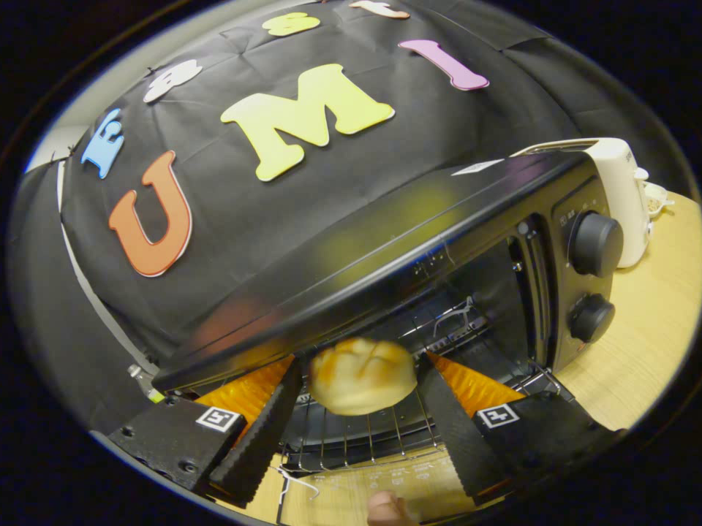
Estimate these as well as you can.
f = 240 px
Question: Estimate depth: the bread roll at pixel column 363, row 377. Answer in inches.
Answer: 4.6 in

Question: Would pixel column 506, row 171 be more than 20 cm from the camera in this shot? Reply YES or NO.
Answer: NO

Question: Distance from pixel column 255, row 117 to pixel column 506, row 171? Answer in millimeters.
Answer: 577 mm

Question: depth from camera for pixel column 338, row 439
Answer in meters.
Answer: 0.166 m

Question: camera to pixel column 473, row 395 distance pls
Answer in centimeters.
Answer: 8.2 cm

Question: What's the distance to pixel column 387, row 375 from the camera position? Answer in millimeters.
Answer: 118 mm

